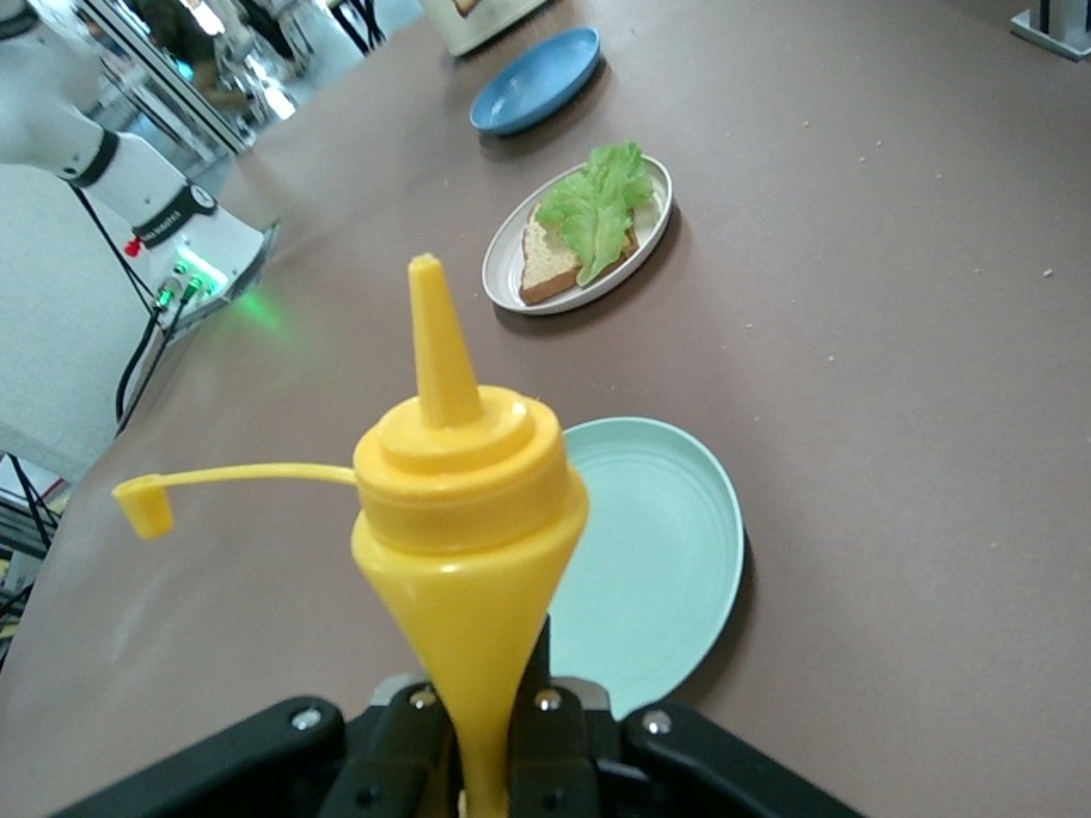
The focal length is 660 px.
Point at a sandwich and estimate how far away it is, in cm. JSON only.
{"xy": [577, 234], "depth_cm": 58.1}
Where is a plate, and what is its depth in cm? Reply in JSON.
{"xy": [650, 587], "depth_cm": 38.7}
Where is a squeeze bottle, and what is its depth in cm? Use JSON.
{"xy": [471, 518], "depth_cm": 10.5}
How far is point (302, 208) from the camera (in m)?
1.13
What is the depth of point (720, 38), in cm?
73.6
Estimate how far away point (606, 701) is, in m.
0.13
